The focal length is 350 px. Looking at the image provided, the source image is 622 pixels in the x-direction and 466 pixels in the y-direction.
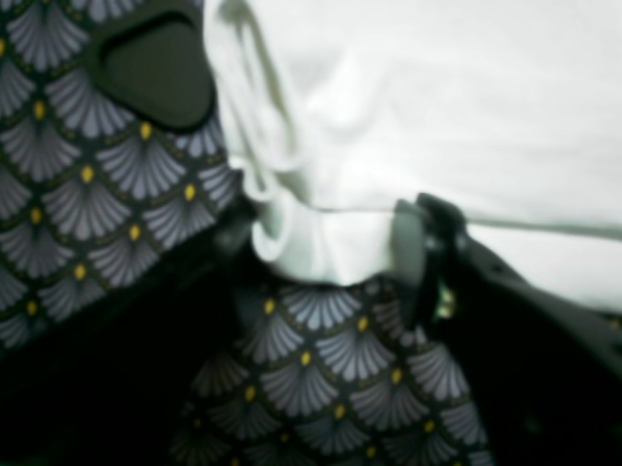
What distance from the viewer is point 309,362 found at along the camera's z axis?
0.493 feet

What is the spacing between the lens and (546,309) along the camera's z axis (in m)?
0.062

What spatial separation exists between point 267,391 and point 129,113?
4.93 inches

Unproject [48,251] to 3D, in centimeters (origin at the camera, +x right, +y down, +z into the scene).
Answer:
(-10.6, 0.8, 14.8)

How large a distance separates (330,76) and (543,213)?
8.4 centimetres

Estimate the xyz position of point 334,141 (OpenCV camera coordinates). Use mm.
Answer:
(8, -29, 113)

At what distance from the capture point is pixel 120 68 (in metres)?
0.130

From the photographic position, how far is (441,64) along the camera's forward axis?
11.0 cm

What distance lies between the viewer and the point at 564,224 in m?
0.115

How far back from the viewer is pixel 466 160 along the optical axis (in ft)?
0.373

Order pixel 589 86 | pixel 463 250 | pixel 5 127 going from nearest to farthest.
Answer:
1. pixel 463 250
2. pixel 589 86
3. pixel 5 127

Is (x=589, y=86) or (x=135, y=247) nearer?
(x=589, y=86)

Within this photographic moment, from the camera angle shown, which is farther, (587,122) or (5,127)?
(5,127)

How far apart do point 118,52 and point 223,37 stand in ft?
0.152

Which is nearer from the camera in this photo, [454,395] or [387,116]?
[387,116]

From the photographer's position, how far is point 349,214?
0.117m

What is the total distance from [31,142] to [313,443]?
6.64 inches

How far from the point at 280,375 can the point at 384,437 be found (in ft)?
0.178

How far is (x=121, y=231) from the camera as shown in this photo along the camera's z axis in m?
0.144

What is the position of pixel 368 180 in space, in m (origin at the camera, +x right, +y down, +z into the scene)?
(0.019, -0.017, 0.115)

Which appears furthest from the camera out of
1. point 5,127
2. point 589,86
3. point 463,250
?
point 5,127

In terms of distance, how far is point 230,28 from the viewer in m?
0.110

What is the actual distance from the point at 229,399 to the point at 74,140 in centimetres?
12.2
